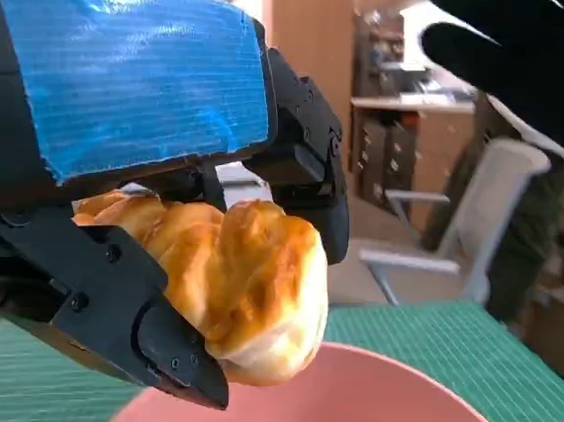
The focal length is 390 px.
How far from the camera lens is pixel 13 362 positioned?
0.368m

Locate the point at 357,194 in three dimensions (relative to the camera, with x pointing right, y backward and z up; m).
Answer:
(0.693, -3.603, 0.154)

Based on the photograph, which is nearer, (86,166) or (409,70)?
(86,166)

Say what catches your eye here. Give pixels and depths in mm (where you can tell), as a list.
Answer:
- golden bread (249,292)
- pink bowl (367,411): 243 mm

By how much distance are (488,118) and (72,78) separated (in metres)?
1.285

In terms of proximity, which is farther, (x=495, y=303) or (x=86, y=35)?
(x=495, y=303)

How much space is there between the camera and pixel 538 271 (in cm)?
114.4

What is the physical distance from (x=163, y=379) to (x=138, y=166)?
52 millimetres

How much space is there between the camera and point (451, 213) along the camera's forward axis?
4.373ft

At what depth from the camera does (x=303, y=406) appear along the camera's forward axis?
0.828 ft

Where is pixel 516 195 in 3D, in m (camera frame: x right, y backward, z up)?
(0.479, -0.807, 0.032)

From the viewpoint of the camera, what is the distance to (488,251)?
2.824ft

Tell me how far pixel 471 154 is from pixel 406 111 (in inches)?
63.23

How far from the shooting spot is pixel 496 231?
846 millimetres

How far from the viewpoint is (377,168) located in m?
3.238

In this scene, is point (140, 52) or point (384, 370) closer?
point (140, 52)

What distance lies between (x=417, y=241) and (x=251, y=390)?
131.1cm

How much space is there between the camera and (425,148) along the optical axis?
2534mm
